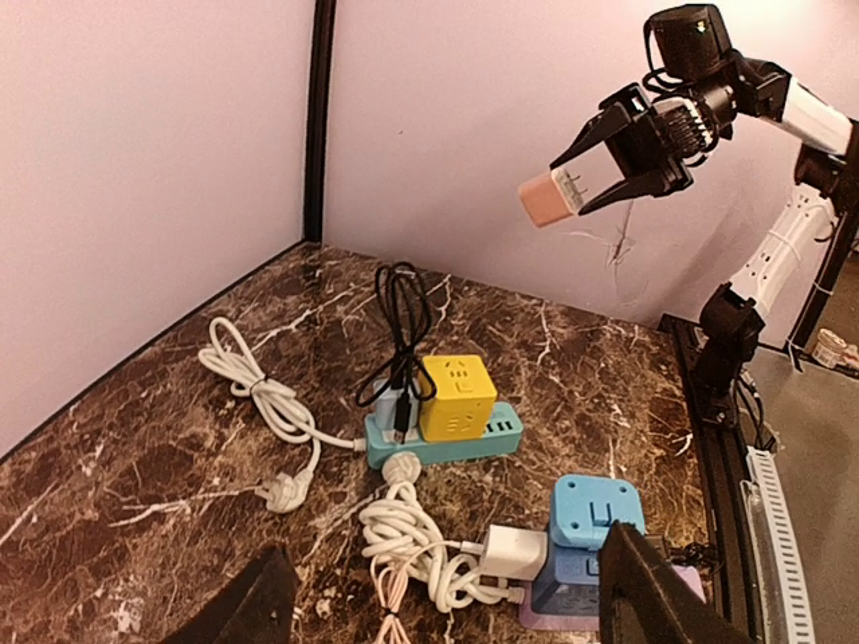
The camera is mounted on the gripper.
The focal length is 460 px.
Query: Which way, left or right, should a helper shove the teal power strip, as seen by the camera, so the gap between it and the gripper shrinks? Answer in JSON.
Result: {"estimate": "left"}
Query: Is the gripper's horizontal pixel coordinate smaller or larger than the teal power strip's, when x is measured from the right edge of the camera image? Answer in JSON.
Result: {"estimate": "larger"}
